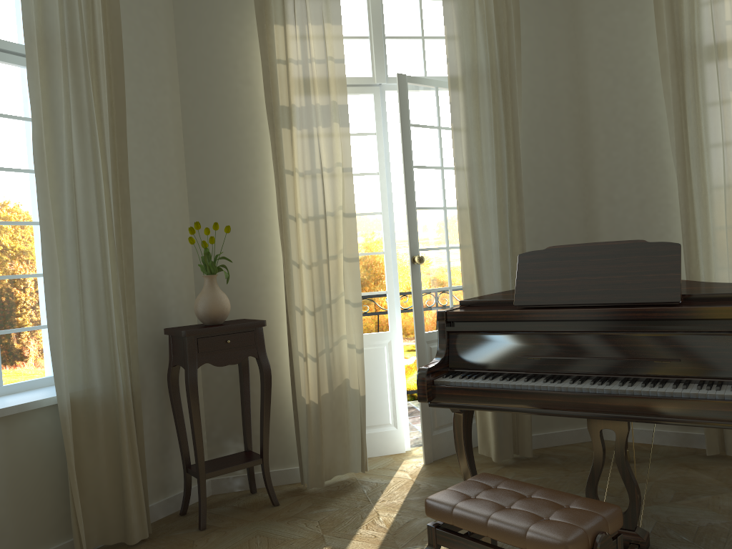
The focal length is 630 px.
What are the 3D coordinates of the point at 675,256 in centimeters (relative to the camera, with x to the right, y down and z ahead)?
(131, -7, 269)

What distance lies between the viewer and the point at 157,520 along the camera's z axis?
12.2 feet

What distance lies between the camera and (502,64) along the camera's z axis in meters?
4.31

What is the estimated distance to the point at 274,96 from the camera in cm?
402

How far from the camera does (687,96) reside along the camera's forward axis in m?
4.10

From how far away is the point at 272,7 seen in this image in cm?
398

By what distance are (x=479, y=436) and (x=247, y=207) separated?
7.12 ft

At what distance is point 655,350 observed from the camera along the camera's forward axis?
8.61 feet

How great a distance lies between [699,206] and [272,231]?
109 inches

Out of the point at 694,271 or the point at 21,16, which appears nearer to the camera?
the point at 21,16

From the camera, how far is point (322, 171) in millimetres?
4074

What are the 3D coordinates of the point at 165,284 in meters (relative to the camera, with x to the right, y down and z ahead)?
(-1.22, 0.06, 3.87)

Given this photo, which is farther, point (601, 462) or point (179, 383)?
point (179, 383)

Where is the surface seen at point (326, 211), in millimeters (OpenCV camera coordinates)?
(-256, -408, 4085)

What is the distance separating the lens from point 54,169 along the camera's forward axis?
3.16 meters

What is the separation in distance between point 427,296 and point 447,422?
915mm

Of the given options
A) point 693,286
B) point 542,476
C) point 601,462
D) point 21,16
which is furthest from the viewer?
point 542,476

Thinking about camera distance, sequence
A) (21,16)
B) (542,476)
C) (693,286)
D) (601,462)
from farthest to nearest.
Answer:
(542,476)
(21,16)
(693,286)
(601,462)

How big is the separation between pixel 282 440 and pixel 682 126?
3301mm

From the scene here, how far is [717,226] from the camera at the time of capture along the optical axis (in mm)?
4051

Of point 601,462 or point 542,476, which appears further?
point 542,476

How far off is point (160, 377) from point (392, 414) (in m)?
1.71

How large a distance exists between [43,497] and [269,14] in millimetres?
3057
